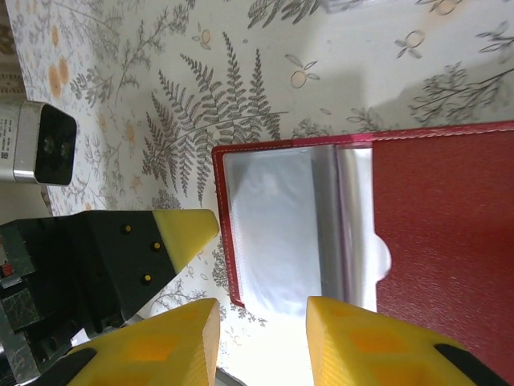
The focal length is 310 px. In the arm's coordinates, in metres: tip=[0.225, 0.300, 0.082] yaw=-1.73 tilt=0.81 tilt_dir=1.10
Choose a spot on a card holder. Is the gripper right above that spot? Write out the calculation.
Card holder: at (306, 240)
Where the gripper would land: (363, 250)
Error right in the image ≈ -0.024 m
Error up in the image ≈ 0.001 m
Image right, in the arm's axes = (cos(yaw), sin(yaw)) = (cos(-1.73), sin(-1.73)) = (-0.159, -0.987)
Image up, in the arm's axes = (-sin(yaw), cos(yaw)) = (0.987, -0.159)
Move = error right · image right + error up · image up = -0.024 · (-0.159, -0.987) + 0.001 · (0.987, -0.159) = (0.005, 0.024) m
Target = tip + move = (0.225, 0.300) + (0.005, 0.024) = (0.230, 0.324) m
Distance to move = √(0.005² + 0.024²) = 0.025 m
Lined up (within 0.02 m)? 0.025 ≥ 0.02, so no
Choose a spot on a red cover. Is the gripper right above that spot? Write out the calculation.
Red cover: at (443, 181)
Where the gripper would land: (363, 250)
Error right in the image ≈ 0.029 m
Error up in the image ≈ 0.034 m
Image right, in the arm's axes = (cos(yaw), sin(yaw)) = (cos(-1.73), sin(-1.73)) = (-0.159, -0.987)
Image up, in the arm's axes = (-sin(yaw), cos(yaw)) = (0.987, -0.159)
Move = error right · image right + error up · image up = 0.029 · (-0.159, -0.987) + 0.034 · (0.987, -0.159) = (0.029, -0.034) m
Target = tip + move = (0.225, 0.300) + (0.029, -0.034) = (0.254, 0.266) m
Distance to move = √(0.029² + (-0.034)²) = 0.045 m
Lined up (within 0.02 m)? 0.045 ≥ 0.02, so no
